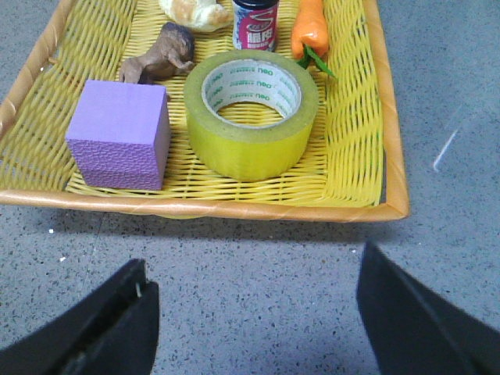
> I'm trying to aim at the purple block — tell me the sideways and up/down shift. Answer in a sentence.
Pointing the fingers straight at the purple block calls for a shift of 3.7 inches to the left and 0.2 inches up.
